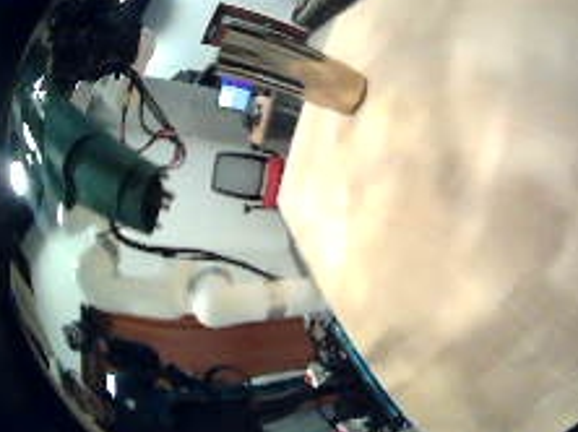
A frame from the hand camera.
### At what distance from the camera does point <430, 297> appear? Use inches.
7.4

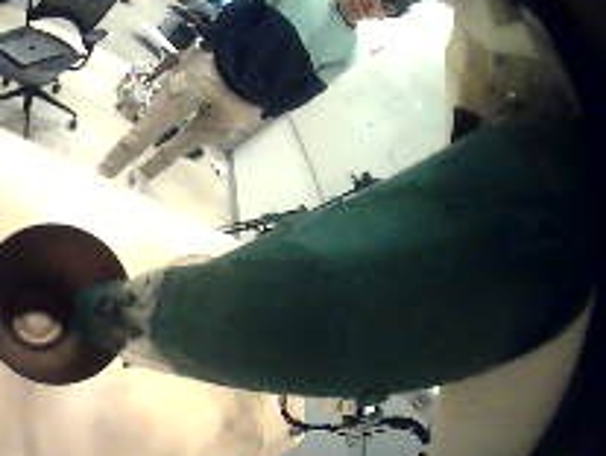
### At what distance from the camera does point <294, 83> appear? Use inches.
31.7

